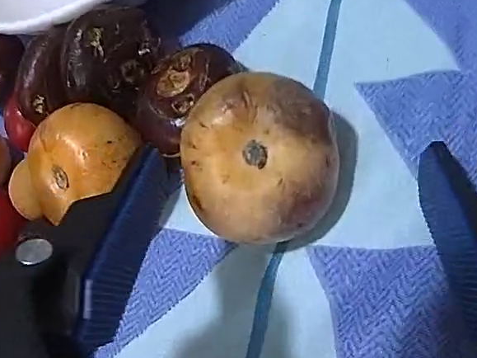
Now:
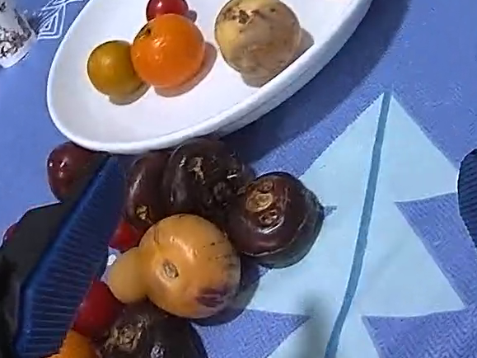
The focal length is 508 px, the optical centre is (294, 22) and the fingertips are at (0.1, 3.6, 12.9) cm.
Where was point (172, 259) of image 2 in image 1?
[61, 164]
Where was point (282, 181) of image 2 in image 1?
[204, 54]
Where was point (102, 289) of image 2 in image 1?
[4, 205]
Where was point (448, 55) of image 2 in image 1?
out of view
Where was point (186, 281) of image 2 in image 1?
[77, 192]
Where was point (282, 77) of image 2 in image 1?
out of view
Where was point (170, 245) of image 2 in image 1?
[58, 145]
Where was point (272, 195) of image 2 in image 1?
[189, 75]
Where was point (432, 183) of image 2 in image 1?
[404, 59]
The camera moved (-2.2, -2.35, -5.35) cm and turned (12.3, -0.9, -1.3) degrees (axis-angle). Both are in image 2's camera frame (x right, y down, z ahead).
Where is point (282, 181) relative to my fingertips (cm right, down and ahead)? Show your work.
Same point in image 1: (204, 54)
Lens distortion: small
Without the rotation = (204, 54) rotated by (-12.3, 0.9, 1.3) degrees = (207, 164)
Shift in x = 207 - 282 = -75 px
Pixels from centre = 207 - 294 = -87 px
Depth = (focal length * move right - pixels from centre * move ahead) / shift = (508 * (-2.2) - (-87) * (-5.35)) / (-75) = (-1117.6 - 465.45) / (-75) = -1583.05 / (-75) = 21.1 cm
Right of the camera: about -0.5 cm
Down from the camera: about 6.8 cm
Offset = (right, down, depth) - fingertips = (-0.5, 6.8, 21.1) - (0.1, 3.6, 12.9) = (-0.6, 3.2, 8.2) cm
Between the fingers? no
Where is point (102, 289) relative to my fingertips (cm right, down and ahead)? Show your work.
Same point in image 1: (4, 205)
Lens distortion: too large to triangulate
Estimated depth: about 20.0 cm
Right of the camera: about -8.9 cm
Down from the camera: about 12.4 cm
Offset = (right, down, depth) - fingertips = (-8.9, 12.4, 20.0) - (0.1, 3.6, 12.9) = (-9.0, 8.8, 7.1) cm
Between the fingers? no
